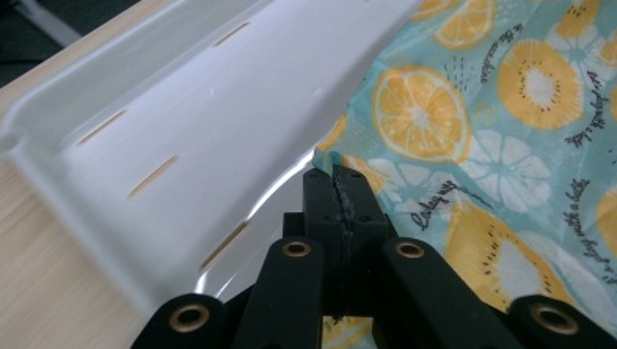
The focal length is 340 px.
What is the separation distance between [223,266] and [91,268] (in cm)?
7.2

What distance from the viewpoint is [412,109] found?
0.170m

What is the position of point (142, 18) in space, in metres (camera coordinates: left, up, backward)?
(0.133, 0.125, -0.267)

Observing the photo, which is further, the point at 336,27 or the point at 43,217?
the point at 336,27

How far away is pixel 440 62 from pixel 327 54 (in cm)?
10.0

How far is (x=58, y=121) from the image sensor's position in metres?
0.213

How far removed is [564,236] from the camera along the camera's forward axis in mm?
167

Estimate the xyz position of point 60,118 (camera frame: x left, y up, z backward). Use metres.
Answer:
(0.158, 0.036, -0.212)

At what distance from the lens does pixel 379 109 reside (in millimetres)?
162

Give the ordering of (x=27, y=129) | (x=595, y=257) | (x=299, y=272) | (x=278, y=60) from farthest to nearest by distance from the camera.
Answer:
(x=278, y=60) → (x=27, y=129) → (x=595, y=257) → (x=299, y=272)

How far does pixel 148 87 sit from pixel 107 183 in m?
0.076

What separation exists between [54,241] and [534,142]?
26.9 centimetres

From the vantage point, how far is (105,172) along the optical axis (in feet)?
0.679

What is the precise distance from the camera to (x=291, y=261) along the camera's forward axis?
6.9 centimetres

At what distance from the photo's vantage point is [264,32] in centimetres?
26.6

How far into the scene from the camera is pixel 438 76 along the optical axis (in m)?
0.178

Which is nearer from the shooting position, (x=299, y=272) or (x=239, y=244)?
(x=299, y=272)

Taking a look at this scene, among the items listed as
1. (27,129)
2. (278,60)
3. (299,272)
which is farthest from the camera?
(278,60)

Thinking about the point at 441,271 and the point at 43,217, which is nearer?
the point at 441,271

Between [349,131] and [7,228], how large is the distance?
201 millimetres

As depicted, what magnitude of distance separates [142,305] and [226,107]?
13.0 cm

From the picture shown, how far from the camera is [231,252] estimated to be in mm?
185

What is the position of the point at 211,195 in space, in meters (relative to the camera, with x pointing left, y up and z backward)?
(0.058, -0.012, -0.201)
